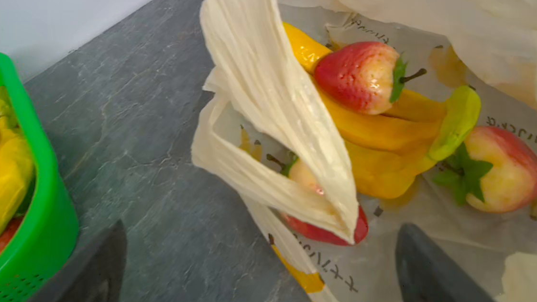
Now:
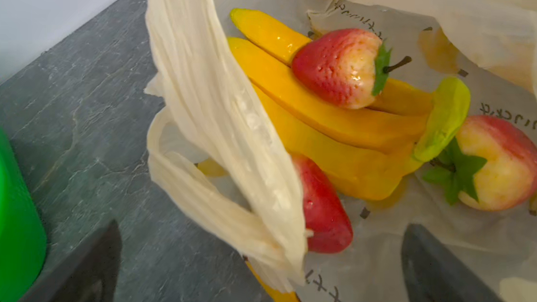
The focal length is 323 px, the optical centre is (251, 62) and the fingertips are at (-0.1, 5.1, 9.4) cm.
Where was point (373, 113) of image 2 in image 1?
[389, 120]
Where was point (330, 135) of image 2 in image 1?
[348, 138]
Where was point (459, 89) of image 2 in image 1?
[471, 96]
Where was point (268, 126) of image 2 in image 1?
[326, 115]
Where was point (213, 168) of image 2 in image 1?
[260, 155]
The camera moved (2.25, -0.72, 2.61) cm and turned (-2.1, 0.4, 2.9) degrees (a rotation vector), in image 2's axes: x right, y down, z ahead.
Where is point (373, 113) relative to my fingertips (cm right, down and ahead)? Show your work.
Same point in image 1: (389, 120)
Lens distortion: small
With the camera's turn undone = (389, 120) rotated by (2.1, -0.4, -2.9) degrees = (388, 101)
Shift in x = 388 − 373 = 15 px
Pixels from centre = 388 − 251 = 137 px
Depth = (focal length × move right − pixels from centre × move ahead) / shift = (323 × 2.25 − 137 × 2.61) / 15 = (726.75 − 357.57) / 15 = 369.18 / 15 = 24.6 cm
Right of the camera ≈ 9.3 cm
Down from the camera ≈ 3.6 cm
Offset = (right, down, depth) − fingertips = (9.3, 3.6, 24.6) − (-0.1, 5.1, 9.4) = (9.4, -1.5, 15.2) cm
Between the fingers? no
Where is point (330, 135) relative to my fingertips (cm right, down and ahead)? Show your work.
Same point in image 1: (348, 138)
Lens distortion: small
With the camera's turn undone = (348, 138) rotated by (2.1, -0.4, -2.9) degrees = (348, 121)
Shift in x = 348 − 330 = 18 px
Pixels from centre = 348 − 251 = 97 px
Depth = (focal length × move right − pixels from centre × move ahead) / shift = (323 × 2.25 − 97 × 2.61) / 18 = (726.75 − 253.17) / 18 = 473.58 / 18 = 26.3 cm
Right of the camera ≈ 6.4 cm
Down from the camera ≈ 5.6 cm
Offset = (right, down, depth) − fingertips = (6.4, 5.6, 26.3) − (-0.1, 5.1, 9.4) = (6.5, 0.5, 16.9) cm
Between the fingers? no
